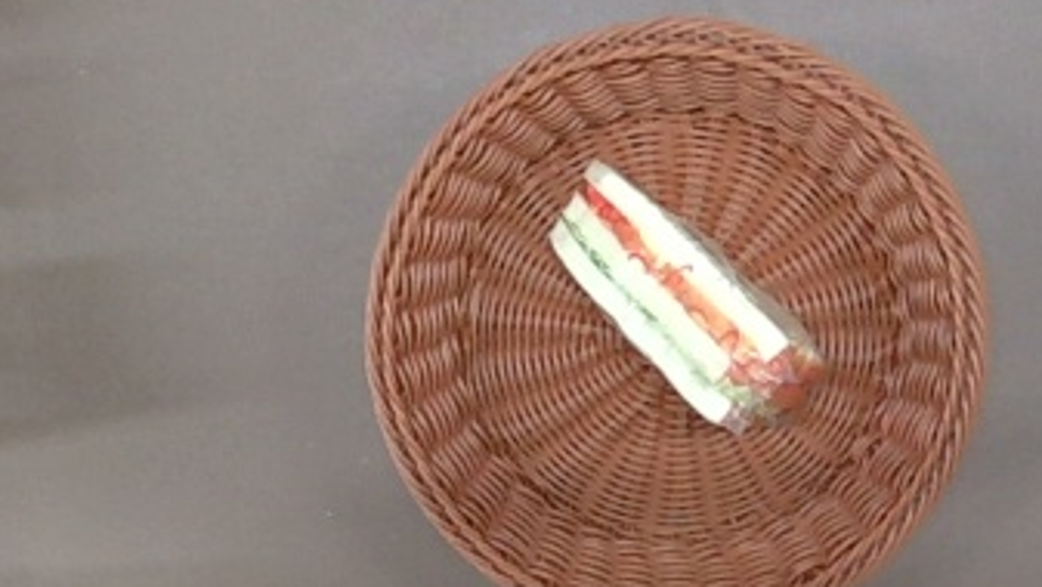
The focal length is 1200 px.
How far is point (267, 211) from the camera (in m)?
0.610
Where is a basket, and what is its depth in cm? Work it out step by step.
Position in the image: (551, 452)
Endpoints: (369, 329), (984, 329)
Apparent size = 984 - 369 = 615 px
True size ≈ 29.0 cm
Distance = focal length * true size / apparent size = 1200 * 29.0 / 615 = 56.6 cm
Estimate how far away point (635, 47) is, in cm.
53.4
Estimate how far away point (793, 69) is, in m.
0.535
